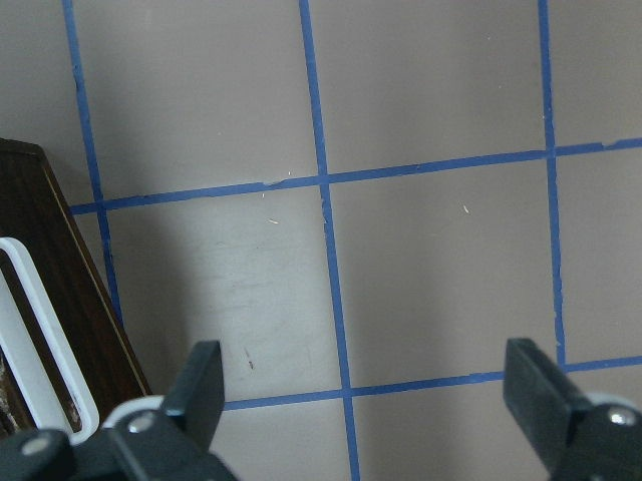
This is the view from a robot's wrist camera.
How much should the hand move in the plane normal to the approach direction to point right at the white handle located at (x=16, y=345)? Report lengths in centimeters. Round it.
left by 24, down by 7
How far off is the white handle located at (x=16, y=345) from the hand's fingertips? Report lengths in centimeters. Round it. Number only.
29
